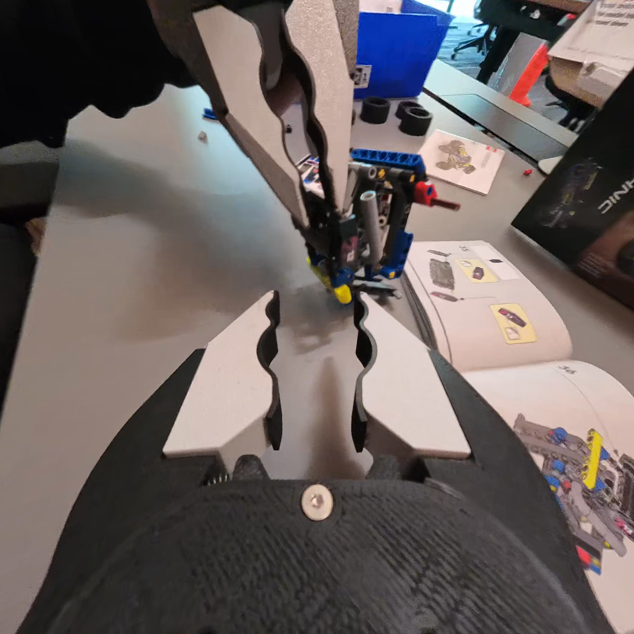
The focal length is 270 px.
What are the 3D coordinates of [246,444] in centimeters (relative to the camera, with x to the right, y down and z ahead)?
(-1.8, 3.2, 6.7)

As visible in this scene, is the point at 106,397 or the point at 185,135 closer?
the point at 106,397

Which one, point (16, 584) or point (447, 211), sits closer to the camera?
point (16, 584)

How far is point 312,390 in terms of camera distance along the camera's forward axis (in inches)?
6.82

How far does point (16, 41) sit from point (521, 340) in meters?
0.414

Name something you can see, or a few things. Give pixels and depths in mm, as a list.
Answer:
- open instruction booklet [480,308]: 204 mm
- blue bin [394,48]: 417 mm
- grey table [154,274]: 215 mm
- black product box [583,205]: 231 mm

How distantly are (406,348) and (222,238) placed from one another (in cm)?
21.0

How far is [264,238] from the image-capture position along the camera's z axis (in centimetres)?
25.0

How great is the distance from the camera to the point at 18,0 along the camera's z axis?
173mm

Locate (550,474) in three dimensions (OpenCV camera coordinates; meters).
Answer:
(0.128, 0.086, 0.146)

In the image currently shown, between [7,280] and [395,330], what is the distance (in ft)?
0.934

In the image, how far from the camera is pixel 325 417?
0.539 feet

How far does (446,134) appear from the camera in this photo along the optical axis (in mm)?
397

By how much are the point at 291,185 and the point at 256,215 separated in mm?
142

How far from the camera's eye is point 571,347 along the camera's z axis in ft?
0.646

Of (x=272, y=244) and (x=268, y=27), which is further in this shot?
(x=272, y=244)

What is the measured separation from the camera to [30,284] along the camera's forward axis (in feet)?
0.694

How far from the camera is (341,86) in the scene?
131 mm
